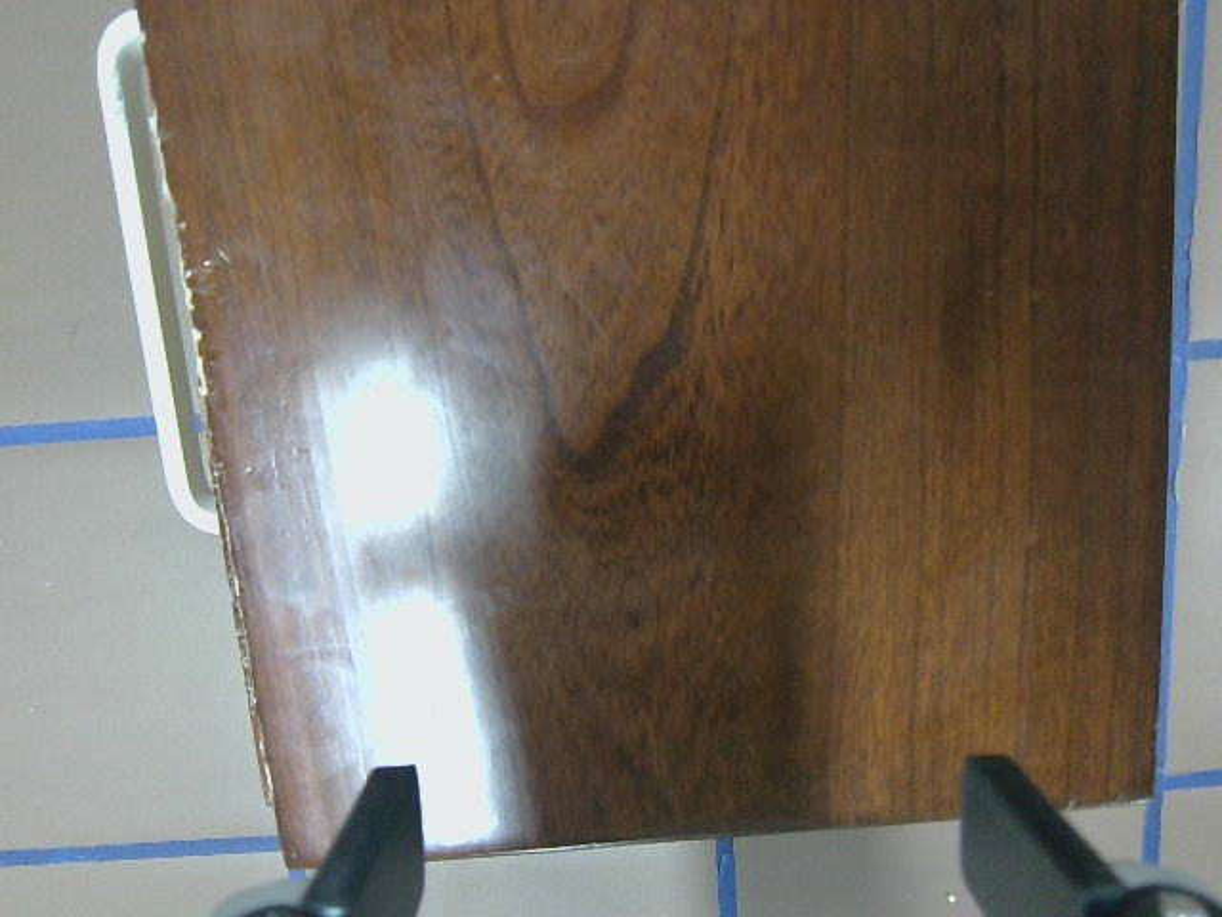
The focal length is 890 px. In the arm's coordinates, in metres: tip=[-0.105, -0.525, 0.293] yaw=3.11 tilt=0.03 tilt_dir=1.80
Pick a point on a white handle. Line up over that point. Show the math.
White handle: at (149, 247)
Where the gripper would land: (658, 614)
Offset right in the picture ≈ -0.160 m
Offset up in the picture ≈ 0.112 m
Picture right, in the arm's axes = (cos(yaw), sin(yaw)) = (cos(3.11), sin(3.11)) = (-1.000, 0.032)
Picture up, in the arm's axes = (-sin(yaw), cos(yaw)) = (-0.032, -1.000)
Move = offset right × picture right + offset up × picture up = -0.160 × (-1.000, 0.032) + 0.112 × (-0.032, -1.000) = (0.156, -0.117) m
Target = tip + move = (-0.105, -0.525) + (0.156, -0.117) = (0.051, -0.642) m
Distance to move = √(0.156² + (-0.117)²) = 0.195 m
Lined up before moving (within 0.02 m)? 0.195 ≥ 0.02, so no
